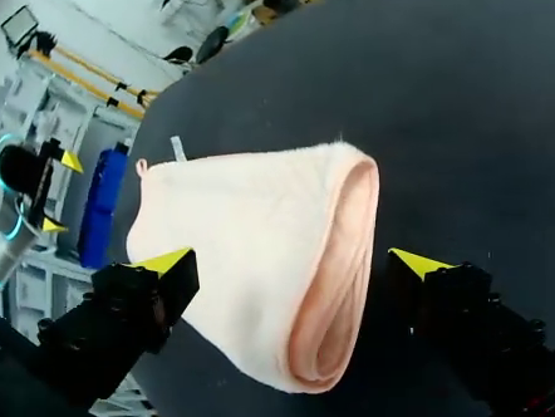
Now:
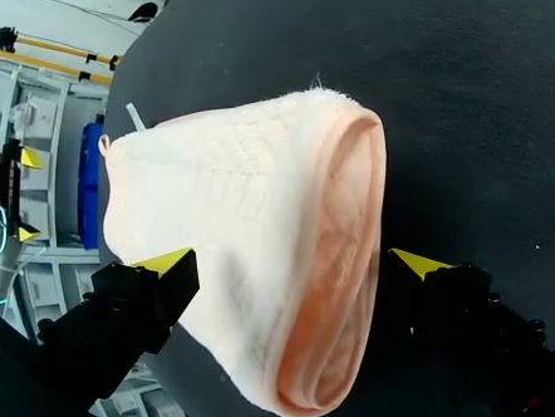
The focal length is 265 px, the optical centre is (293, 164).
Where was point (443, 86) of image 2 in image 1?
[419, 145]
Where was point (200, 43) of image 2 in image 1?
[242, 97]
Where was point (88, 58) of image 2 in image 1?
[118, 86]
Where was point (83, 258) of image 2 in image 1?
[77, 274]
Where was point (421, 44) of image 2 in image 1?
[407, 117]
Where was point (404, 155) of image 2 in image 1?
[388, 191]
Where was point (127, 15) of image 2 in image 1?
[163, 54]
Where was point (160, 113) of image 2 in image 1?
[198, 150]
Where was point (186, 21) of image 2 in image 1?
[230, 76]
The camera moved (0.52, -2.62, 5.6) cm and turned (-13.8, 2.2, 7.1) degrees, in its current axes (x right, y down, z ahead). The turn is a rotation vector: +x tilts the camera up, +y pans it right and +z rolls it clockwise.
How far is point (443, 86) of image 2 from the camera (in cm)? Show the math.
Same point in image 1: (419, 145)
Lens distortion: too large to triangulate
Depth ≈ 10.6 cm
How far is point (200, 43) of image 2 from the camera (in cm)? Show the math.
Same point in image 1: (242, 97)
Lens distortion: too large to triangulate
Depth ≈ 26.0 cm
